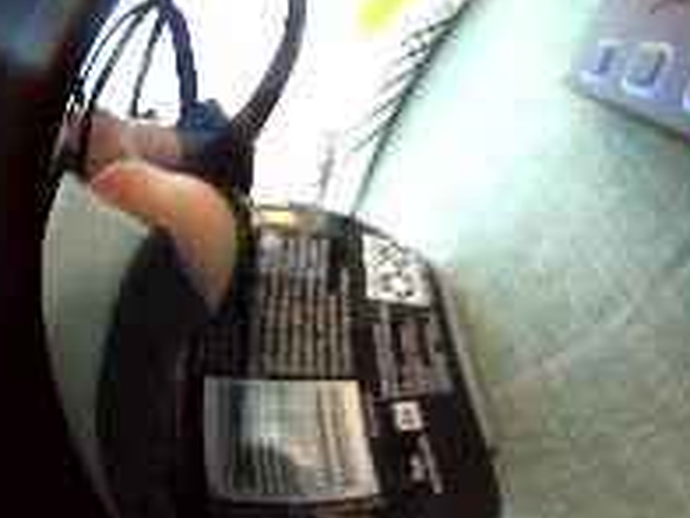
Tell me if point <593, 206> is farther away than point <487, 361>.
=> no
How far back from the lens is point <645, 142>?
=> 0.041 metres
Would point <491, 350> be farther from the viewpoint than point <399, 111>?
=> no
